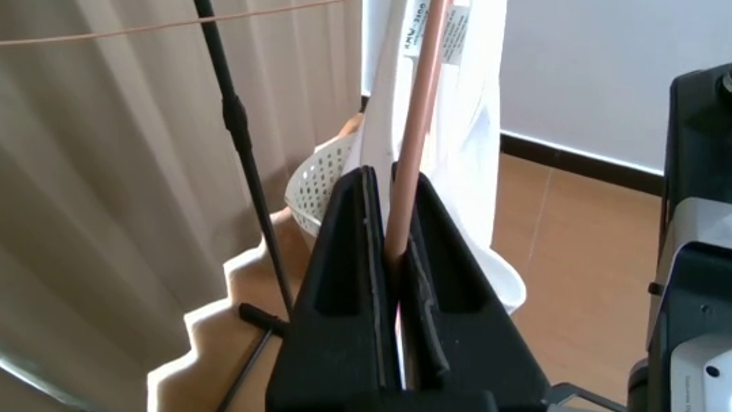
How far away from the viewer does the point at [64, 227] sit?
74.9 centimeters
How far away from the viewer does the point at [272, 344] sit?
123.6 centimeters
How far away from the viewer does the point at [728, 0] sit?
117.0 centimeters
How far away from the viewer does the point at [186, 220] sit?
102.3 centimeters
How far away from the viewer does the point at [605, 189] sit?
159.9 centimeters
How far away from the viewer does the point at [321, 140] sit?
166.7 centimeters
